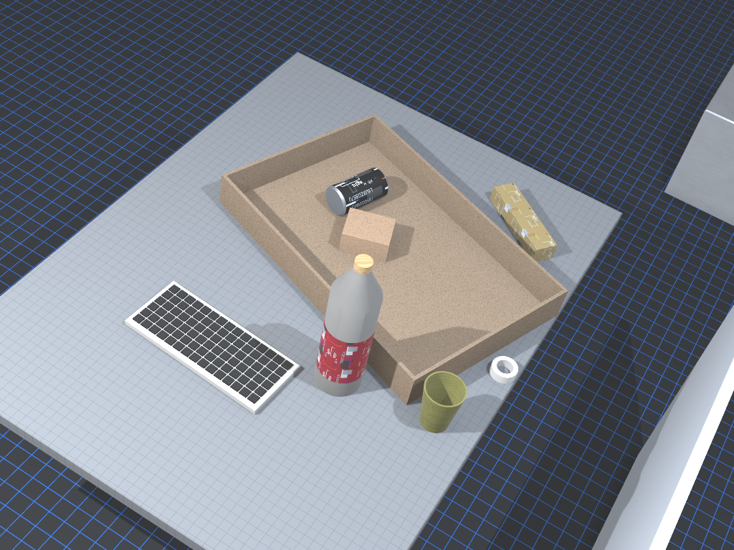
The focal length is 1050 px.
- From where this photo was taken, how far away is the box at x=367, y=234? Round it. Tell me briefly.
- The box at x=367, y=234 sits about 7 ft away.
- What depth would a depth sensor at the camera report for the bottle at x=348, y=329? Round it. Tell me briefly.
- Roughly 6 ft from the viewpoint.
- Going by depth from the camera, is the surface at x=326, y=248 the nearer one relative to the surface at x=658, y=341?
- Yes.
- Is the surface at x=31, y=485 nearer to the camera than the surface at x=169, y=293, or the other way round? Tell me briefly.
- That's the surface at x=169, y=293.
